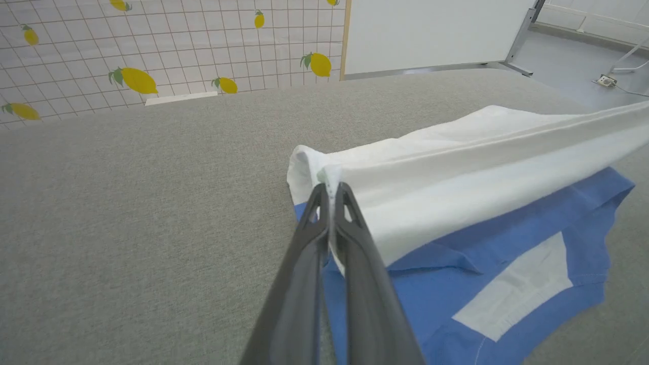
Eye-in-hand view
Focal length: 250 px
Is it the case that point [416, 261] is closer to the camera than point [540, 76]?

Yes.

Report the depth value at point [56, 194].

0.242 m.

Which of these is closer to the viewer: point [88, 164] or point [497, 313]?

Point [497, 313].

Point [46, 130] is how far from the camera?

0.330 m.

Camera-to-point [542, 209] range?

0.253 m.

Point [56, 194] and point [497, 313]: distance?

0.421 m.

